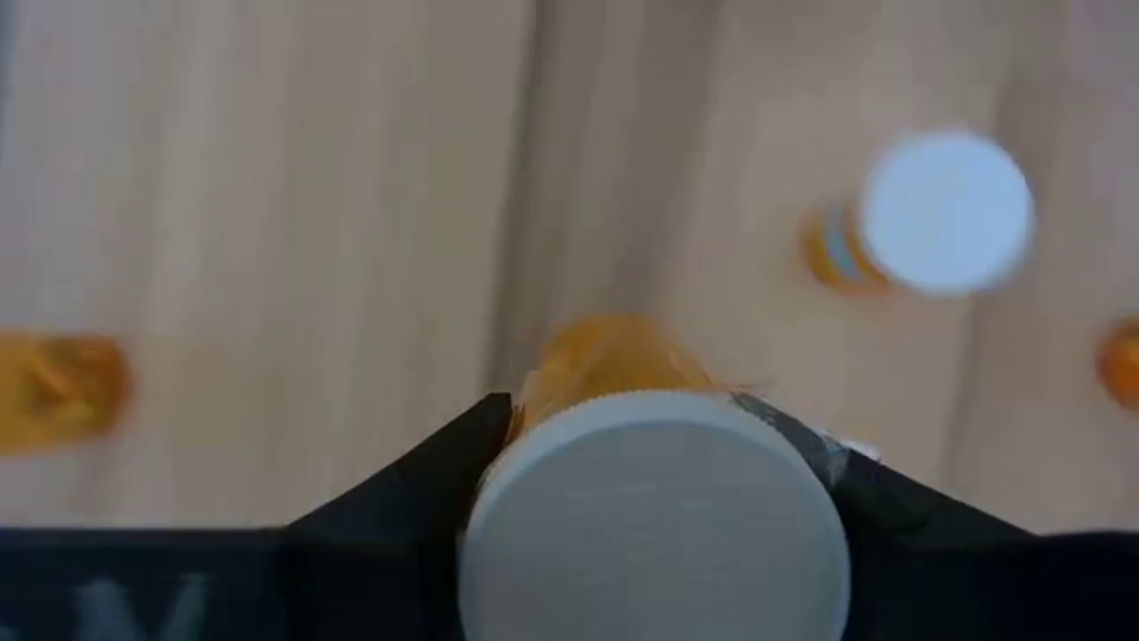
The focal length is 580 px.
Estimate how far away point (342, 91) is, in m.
0.204
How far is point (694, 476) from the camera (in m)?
0.065
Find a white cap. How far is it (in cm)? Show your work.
Pixel: (947, 198)
Endpoints: (862, 212), (1031, 212)
Size in pixels = 1031 - 862 = 169 px
Actual size ≈ 4.6 cm
Distance = focal length * actual size / size in pixels = 580 * 4.6 / 169 = 15.8 cm
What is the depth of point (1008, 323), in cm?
22.2
